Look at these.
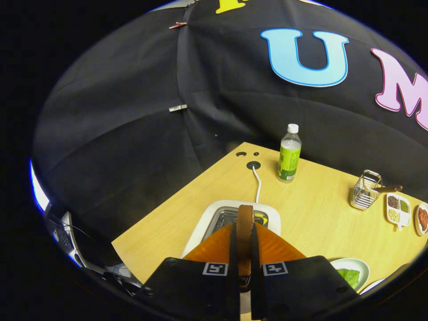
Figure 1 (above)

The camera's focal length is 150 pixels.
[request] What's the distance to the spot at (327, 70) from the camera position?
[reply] Approximately 11.0 inches
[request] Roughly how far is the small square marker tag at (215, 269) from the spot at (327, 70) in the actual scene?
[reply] Approximately 23.4 inches
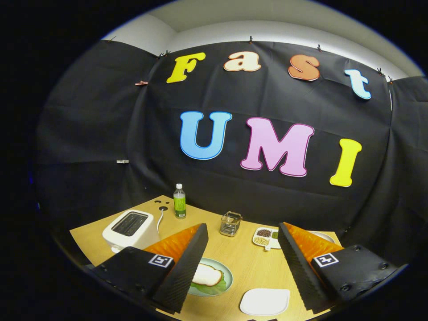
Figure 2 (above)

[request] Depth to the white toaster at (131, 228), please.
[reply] Approximately 14.2 inches
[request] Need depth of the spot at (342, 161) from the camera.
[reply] Approximately 21.4 inches
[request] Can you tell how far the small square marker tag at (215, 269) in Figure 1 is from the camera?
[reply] Approximately 2.3 inches
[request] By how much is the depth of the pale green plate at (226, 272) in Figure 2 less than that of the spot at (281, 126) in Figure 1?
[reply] 8.2 inches
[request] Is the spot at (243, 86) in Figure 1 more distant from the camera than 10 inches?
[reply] Yes
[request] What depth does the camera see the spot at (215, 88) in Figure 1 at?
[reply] Approximately 26.4 inches
